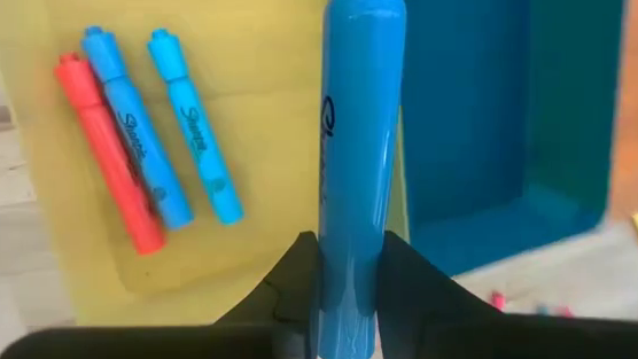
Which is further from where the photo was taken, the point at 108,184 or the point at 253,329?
the point at 108,184

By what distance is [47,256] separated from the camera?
0.719 ft

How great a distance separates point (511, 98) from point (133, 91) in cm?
30.3

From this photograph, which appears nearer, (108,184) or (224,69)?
(108,184)

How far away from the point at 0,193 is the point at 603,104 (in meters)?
0.406

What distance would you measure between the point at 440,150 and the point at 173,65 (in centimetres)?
21.7

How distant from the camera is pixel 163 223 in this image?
0.240 metres

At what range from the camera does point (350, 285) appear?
0.091 metres

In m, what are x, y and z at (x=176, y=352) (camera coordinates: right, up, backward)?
(-0.014, -0.016, -0.034)

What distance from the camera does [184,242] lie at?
249 mm

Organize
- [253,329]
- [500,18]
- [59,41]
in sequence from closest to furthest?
[253,329], [59,41], [500,18]

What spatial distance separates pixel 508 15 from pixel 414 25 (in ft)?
0.307

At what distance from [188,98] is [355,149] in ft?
0.537

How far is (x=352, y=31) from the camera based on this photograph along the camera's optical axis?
0.240 ft

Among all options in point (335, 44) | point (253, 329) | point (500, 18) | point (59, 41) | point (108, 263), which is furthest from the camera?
point (500, 18)

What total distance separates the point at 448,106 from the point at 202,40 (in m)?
0.199

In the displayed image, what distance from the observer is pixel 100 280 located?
23.3 centimetres

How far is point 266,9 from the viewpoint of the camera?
0.242 meters

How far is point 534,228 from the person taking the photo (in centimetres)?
30.3

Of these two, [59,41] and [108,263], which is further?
[108,263]

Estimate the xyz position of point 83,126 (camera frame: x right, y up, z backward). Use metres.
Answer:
(-0.139, 0.031, -0.213)

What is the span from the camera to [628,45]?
0.382 meters

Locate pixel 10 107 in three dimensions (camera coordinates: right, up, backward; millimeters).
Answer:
(-172, 40, -199)
